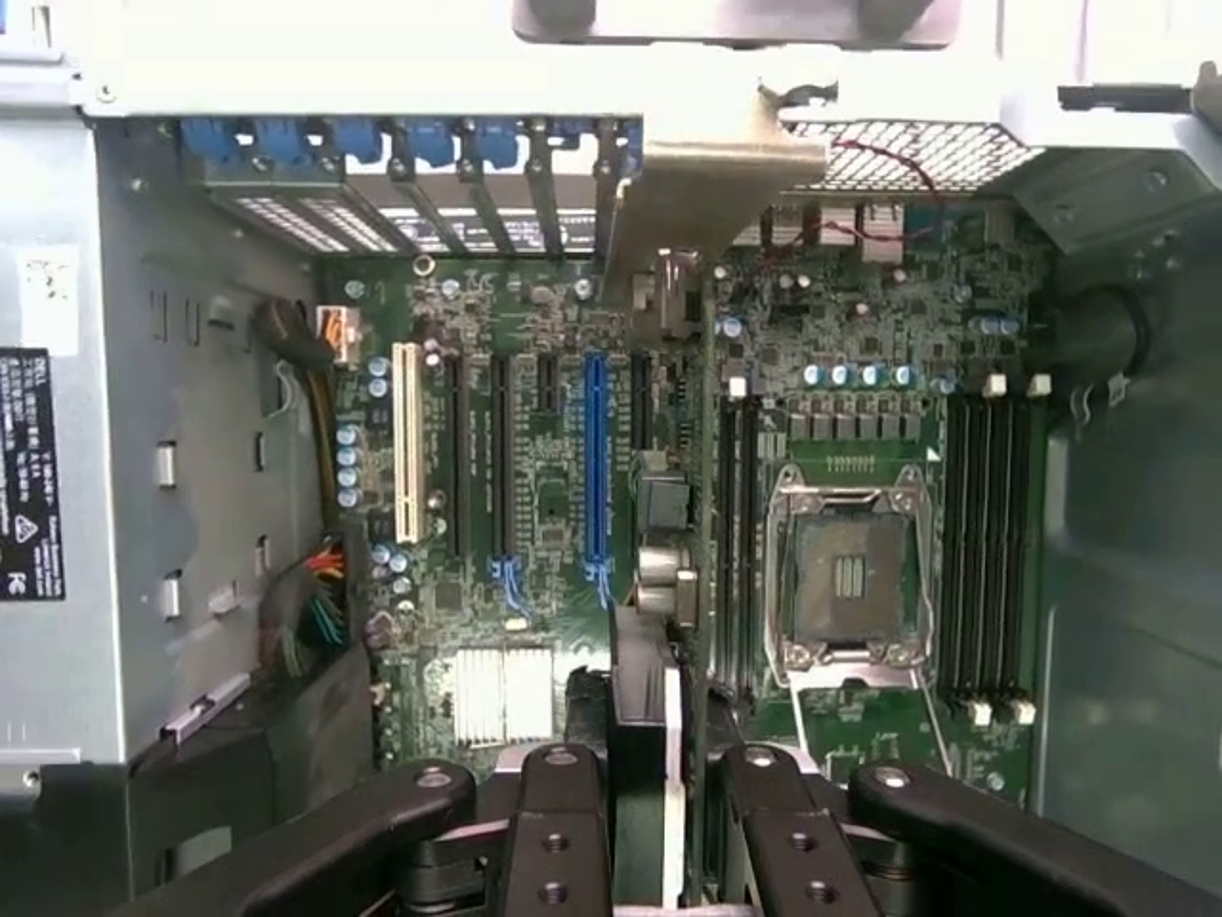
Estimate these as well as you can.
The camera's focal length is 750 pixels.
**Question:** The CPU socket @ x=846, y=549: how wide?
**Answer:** That'd be about 73 mm.

